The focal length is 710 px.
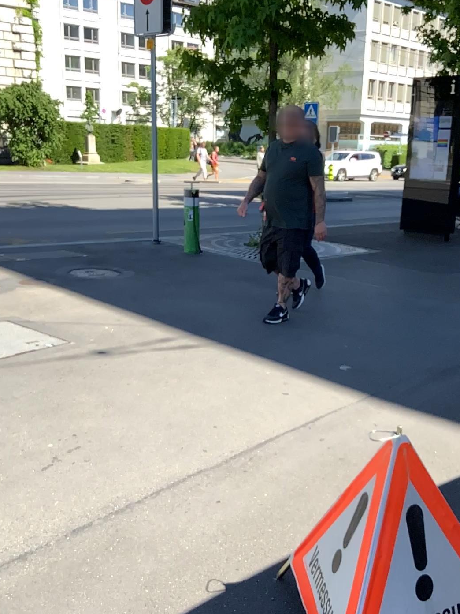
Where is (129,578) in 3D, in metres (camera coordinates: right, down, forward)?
(-0.33, 0.88, 2.27)

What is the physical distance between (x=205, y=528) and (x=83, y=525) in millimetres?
444

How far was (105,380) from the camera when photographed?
410 centimetres

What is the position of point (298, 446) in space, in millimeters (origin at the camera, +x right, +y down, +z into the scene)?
(322, 661, 3319)

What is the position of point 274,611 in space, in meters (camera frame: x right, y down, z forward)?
(0.14, 0.93, 2.11)

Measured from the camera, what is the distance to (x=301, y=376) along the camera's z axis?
4325mm

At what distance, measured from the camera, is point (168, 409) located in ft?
12.1

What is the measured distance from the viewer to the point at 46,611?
2095mm

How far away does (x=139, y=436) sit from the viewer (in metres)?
3.34

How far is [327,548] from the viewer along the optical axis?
186 centimetres

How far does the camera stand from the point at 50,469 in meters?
2.97

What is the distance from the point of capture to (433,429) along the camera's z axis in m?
3.60

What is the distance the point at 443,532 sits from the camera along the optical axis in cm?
180
